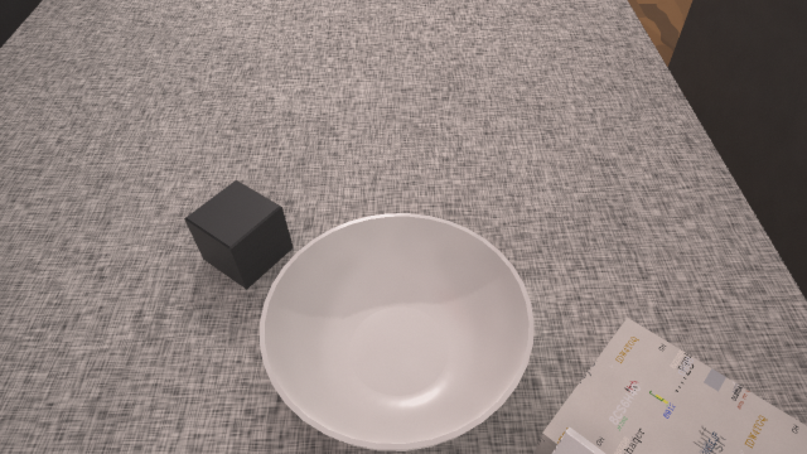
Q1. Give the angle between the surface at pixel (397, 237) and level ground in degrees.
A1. 62

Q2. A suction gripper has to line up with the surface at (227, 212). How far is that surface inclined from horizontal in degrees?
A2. 0

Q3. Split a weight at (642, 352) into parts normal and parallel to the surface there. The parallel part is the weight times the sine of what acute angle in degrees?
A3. 0

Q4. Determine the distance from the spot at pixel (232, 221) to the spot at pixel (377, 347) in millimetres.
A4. 133

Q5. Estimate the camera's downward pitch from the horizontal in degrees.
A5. 48

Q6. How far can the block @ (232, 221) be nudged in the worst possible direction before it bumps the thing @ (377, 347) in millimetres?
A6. 38

